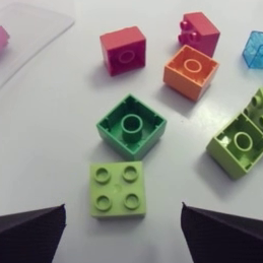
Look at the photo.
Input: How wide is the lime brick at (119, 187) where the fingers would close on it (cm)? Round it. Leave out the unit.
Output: 3
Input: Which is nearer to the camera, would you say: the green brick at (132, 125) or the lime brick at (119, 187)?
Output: lime brick
